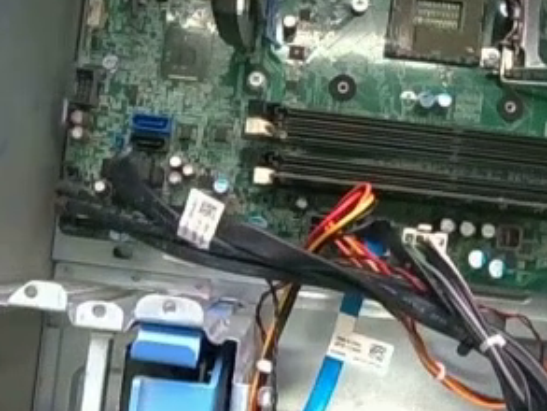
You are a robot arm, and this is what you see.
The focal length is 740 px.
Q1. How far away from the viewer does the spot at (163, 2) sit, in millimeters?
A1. Around 335 mm.

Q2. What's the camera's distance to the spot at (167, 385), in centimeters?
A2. About 18.7 cm from the camera.

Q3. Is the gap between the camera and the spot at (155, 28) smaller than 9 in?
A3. No

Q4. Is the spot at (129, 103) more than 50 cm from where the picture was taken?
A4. No

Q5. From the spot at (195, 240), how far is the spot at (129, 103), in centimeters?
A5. Roughly 9.9 cm in a straight line.

